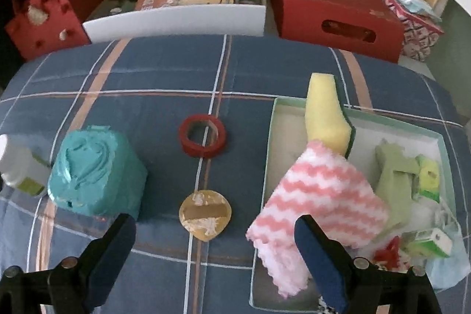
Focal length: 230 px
Edge to edge, the flat amber disc located at (205, 211) spans 51mm.
From the viewpoint of this photo, the flat amber disc located at (205, 211) is 221mm away.
Out of the yellow sponge located at (325, 118) and the pale green tray located at (283, 103), closest to the camera is the yellow sponge.
A straight line from the teal case located at (98, 167) to the pink-and-white zigzag cloth located at (315, 196) would be 180mm long.
The distance of the flat amber disc located at (205, 211) from the red tape roll located at (203, 135) is about 100mm.
